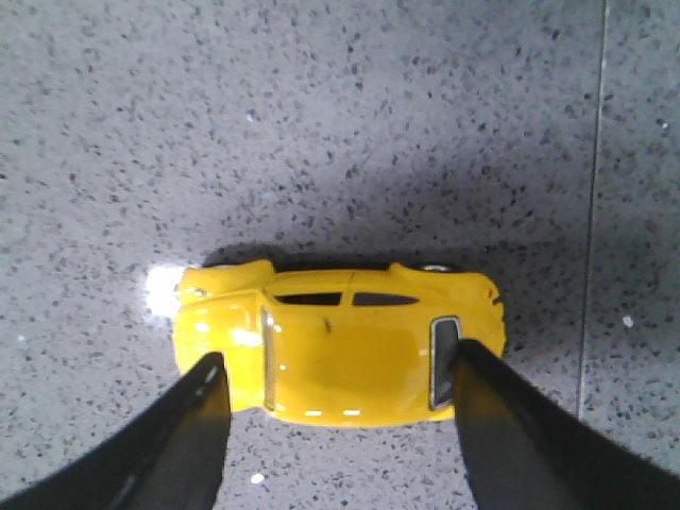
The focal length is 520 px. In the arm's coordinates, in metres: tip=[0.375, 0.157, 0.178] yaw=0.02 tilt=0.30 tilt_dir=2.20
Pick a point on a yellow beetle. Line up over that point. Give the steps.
Yellow beetle: pixel (338, 347)
Spot straight below the gripper: (365, 351)
Error right in the picture ≈ -0.007 m
Error up in the picture ≈ 0.001 m
Picture right, in the arm's axes = (cos(yaw), sin(yaw)) = (cos(0.02), sin(0.02)) = (1.000, 0.020)
Picture up, in the arm's axes = (-sin(yaw), cos(yaw)) = (-0.020, 1.000)
Move = error right · picture right + error up · picture up = -0.007 · (1.000, 0.020) + 0.001 · (-0.020, 1.000) = (-0.007, 0.001) m
Goal = tip + move = (0.375, 0.157) + (-0.007, 0.001) = (0.368, 0.158) m
Distance to move = √((-0.007)² + 0.001²) = 0.007 m
Lined up before moving (within 0.02 m)? 0.007 < 0.02, so yes
